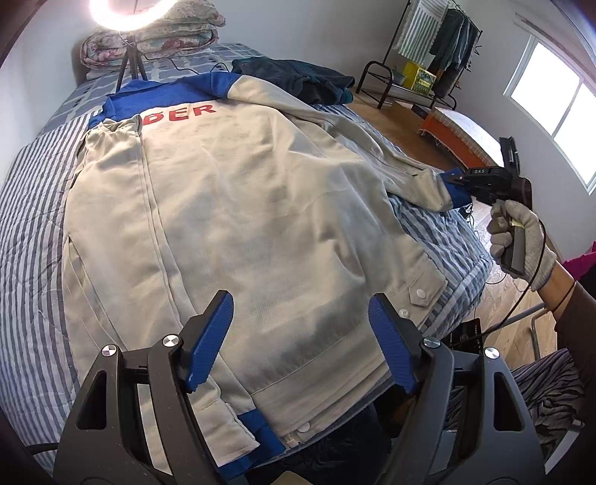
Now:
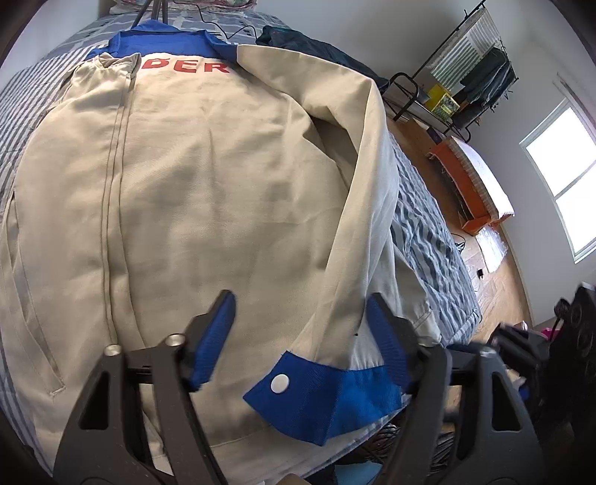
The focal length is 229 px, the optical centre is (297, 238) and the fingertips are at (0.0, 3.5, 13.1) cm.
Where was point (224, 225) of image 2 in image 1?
[242, 225]
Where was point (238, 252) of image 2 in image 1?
[257, 242]
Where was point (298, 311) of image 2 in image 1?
[312, 274]
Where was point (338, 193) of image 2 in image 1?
[326, 181]
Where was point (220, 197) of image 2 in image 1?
[235, 208]
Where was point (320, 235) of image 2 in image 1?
[318, 216]
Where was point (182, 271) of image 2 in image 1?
[219, 263]
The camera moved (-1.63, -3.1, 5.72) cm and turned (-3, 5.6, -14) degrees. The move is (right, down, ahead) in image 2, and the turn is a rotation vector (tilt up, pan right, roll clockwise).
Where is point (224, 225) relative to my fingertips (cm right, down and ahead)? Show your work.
Match in image 1: (242, 225)
Lens distortion: small
Without the rotation = (242, 225) rotated by (3, -5.6, 14) degrees = (224, 196)
Parallax in y = 196 - 225 = -29 px
Pixels from centre = 196 - 238 = -42 px
Depth = (focal length · move down - pixels from centre · move ahead) / parallax = (229 · (-3.1) - (-42) · 5.72) / (-29) = (-709.9 - (-240.24)) / (-29) = -469.66 / (-29) = 16.2 cm
Right of the camera ≈ -5.4 cm
Down from the camera ≈ -0.9 cm
Offset = (right, down, depth) - fingertips = (-5.4, -0.9, 16.2) - (0.0, 3.5, 13.1) = (-5.4, -4.4, 3.1) cm
If I closed now, would that point be between the fingertips? no
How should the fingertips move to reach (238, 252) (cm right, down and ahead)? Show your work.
Match in image 1: (257, 242)
Lens distortion: small
Without the rotation = (257, 242) rotated by (3, -5.6, 14) degrees = (235, 217)
Parallax in y = 217 - 252 = -35 px
Pixels from centre = 217 - 238 = -21 px
Depth = (focal length · move down - pixels from centre · move ahead) / parallax = (229 · (-3.1) - (-21) · 5.72) / (-35) = (-709.9 - (-120.12)) / (-35) = -589.78 / (-35) = 16.9 cm
Right of the camera ≈ -4.5 cm
Down from the camera ≈ 1.1 cm
Offset = (right, down, depth) - fingertips = (-4.5, 1.1, 16.9) - (0.0, 3.5, 13.1) = (-4.5, -2.4, 3.8) cm
If I closed now, would that point be between the fingertips? no
